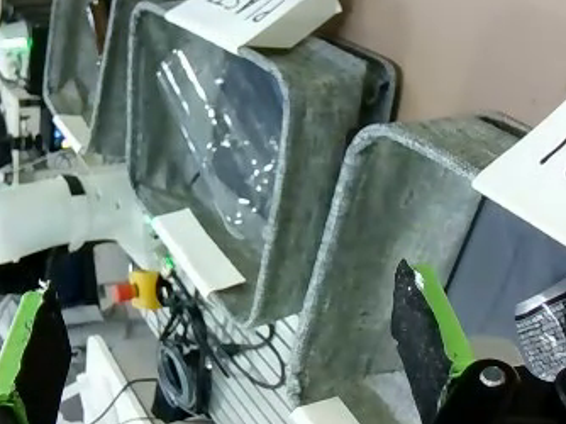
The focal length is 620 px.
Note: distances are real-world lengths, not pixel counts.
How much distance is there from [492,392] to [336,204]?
0.253 meters

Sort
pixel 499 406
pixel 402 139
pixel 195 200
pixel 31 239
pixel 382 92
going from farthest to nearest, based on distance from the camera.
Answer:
pixel 31 239, pixel 195 200, pixel 382 92, pixel 402 139, pixel 499 406

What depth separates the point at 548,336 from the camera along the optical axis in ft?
1.048

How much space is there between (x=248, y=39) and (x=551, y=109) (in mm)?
203

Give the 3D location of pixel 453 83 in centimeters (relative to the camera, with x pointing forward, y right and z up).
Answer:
(38.3, 11.1, 8.0)

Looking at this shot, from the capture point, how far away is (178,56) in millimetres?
562

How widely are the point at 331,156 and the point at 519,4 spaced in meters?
0.156

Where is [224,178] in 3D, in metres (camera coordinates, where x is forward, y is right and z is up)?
(0.559, -0.052, 0.030)

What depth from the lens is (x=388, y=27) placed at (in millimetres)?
424

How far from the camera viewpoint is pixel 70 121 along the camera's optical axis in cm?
74.4

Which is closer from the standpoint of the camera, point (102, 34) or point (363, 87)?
point (363, 87)

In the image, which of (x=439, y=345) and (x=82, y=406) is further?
(x=82, y=406)

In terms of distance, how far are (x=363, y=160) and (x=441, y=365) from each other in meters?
0.222

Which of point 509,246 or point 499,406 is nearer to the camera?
point 499,406

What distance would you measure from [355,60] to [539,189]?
195 millimetres

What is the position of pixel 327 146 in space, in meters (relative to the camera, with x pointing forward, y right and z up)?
(0.402, 0.030, 0.042)

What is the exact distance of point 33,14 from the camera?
1469mm

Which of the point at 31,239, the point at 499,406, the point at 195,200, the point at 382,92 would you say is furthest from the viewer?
the point at 31,239

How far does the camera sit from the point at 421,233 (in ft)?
1.251

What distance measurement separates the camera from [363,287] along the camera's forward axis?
383 mm

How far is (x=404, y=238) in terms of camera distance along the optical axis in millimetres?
378

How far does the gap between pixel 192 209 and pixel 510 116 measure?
0.333 metres

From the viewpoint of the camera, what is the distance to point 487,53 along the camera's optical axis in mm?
357
